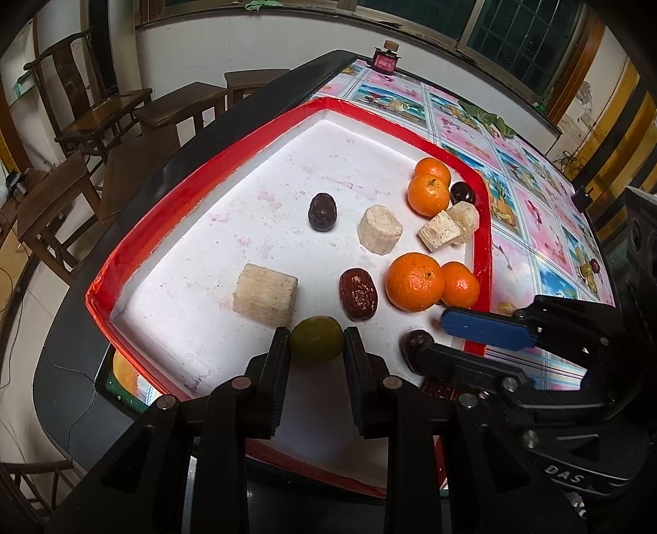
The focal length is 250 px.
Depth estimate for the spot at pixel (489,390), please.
around 8.0cm

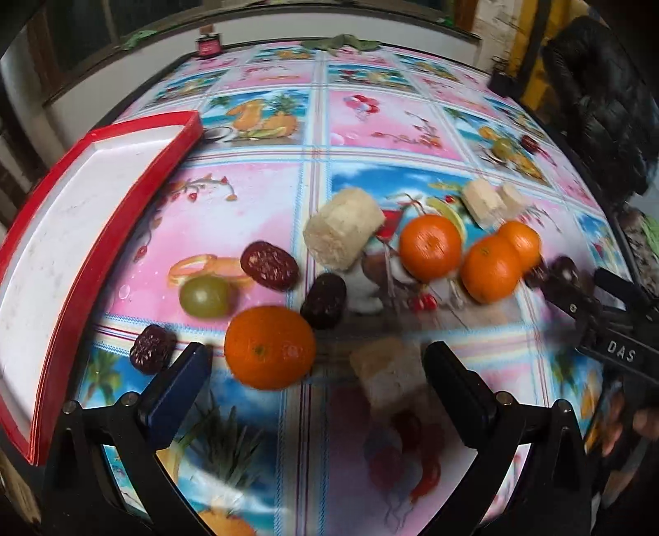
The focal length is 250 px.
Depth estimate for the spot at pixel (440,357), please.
around 9.2cm

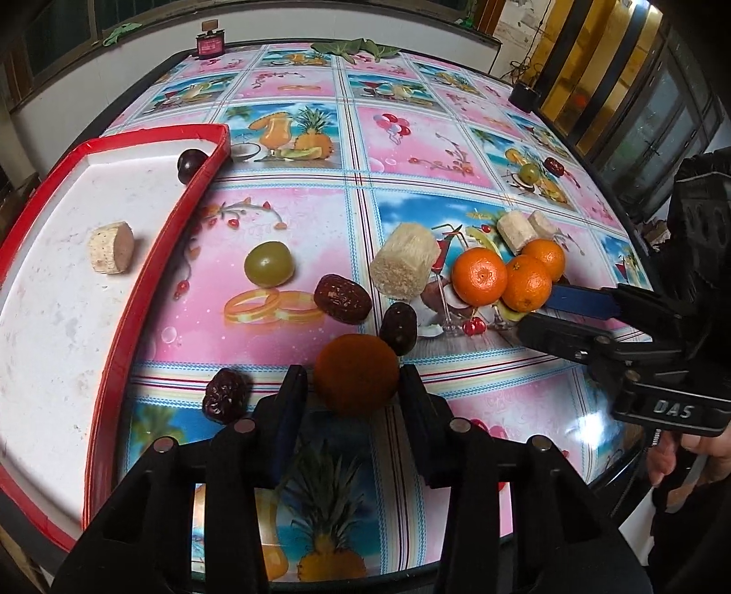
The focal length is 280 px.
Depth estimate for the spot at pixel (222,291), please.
around 14.5cm

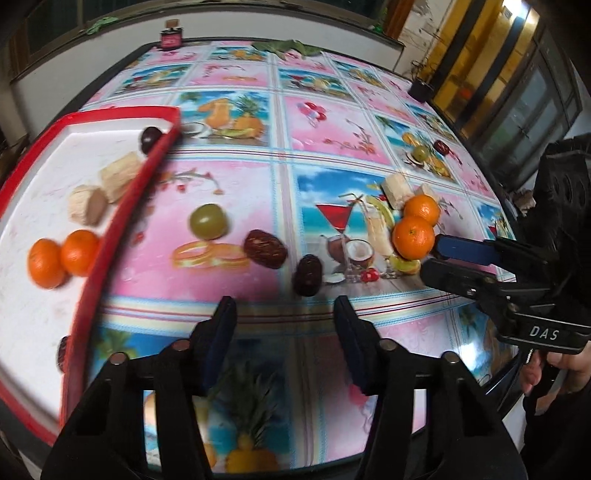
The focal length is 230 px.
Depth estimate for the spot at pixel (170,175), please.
around 17.4cm

